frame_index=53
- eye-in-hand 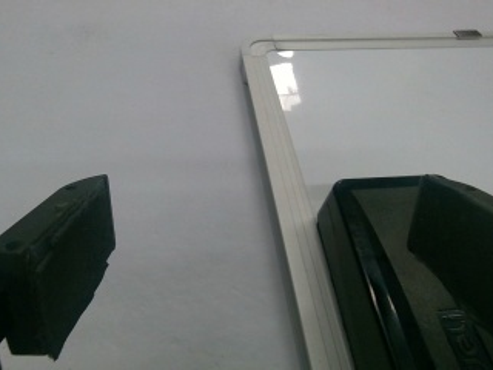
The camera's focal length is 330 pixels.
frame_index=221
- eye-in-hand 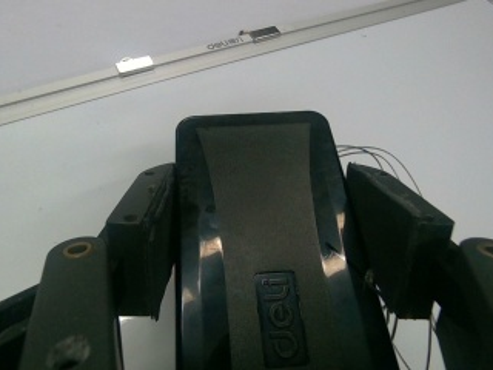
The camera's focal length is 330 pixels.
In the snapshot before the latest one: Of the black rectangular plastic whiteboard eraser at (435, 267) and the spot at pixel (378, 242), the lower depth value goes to the black rectangular plastic whiteboard eraser at (435, 267).
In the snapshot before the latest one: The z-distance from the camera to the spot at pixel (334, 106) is 203 mm.
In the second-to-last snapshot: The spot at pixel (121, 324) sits 128 mm from the camera.
